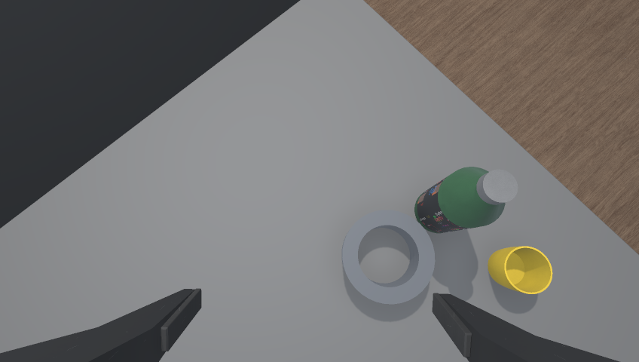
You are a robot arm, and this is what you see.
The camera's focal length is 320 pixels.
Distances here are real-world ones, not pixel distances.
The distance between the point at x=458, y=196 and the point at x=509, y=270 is 19.4 cm.
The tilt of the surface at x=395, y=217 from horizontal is 0°.
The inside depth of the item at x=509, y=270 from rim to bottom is 4.8 cm.
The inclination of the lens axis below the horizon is 77°.
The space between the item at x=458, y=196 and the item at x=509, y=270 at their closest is 5.7 cm.
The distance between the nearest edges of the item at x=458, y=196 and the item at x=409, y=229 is 1.2 cm.
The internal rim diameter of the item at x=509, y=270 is 5.2 cm.
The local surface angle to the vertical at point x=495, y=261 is 4°.
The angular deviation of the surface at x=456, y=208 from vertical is 28°.
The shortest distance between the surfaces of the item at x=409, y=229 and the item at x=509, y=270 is 8.2 cm.
